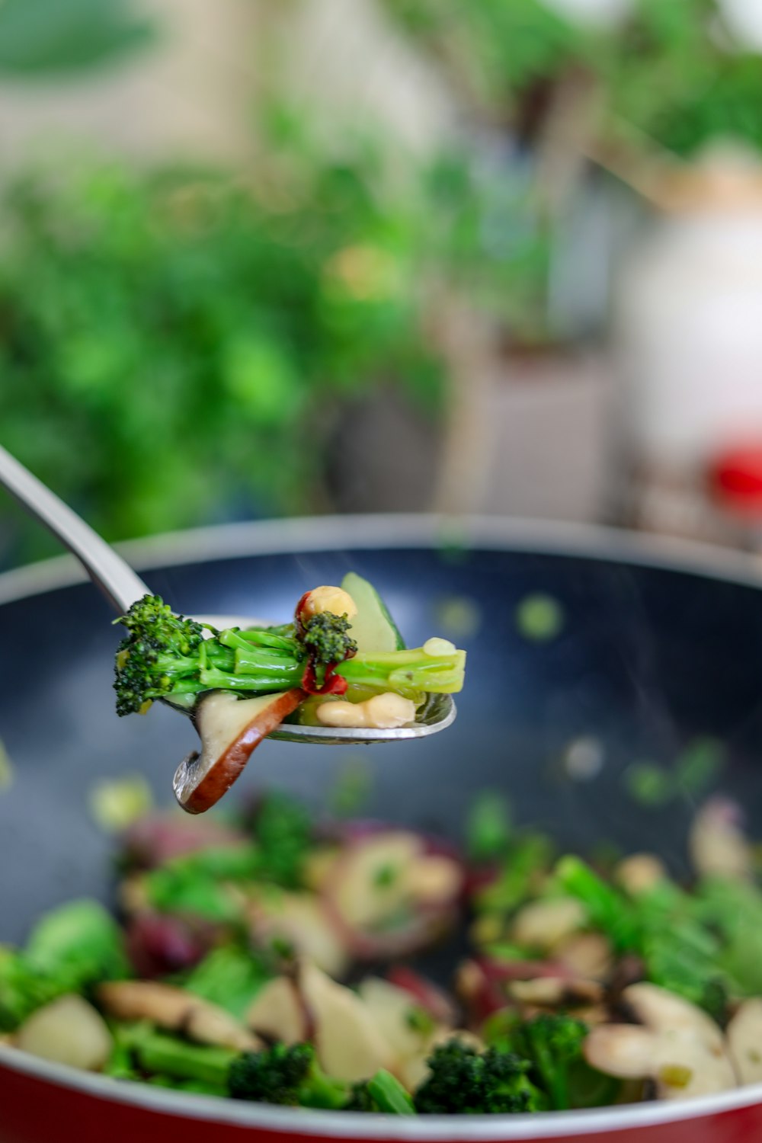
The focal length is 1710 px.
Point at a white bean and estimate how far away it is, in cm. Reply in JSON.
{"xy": [369, 712], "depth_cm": 39.1}
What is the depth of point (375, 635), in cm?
42.3
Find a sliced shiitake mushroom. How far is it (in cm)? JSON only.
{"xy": [175, 1013], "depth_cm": 45.4}
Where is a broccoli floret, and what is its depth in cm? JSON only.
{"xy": [262, 661], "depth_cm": 40.1}
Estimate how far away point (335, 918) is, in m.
0.536
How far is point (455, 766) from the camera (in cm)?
59.0
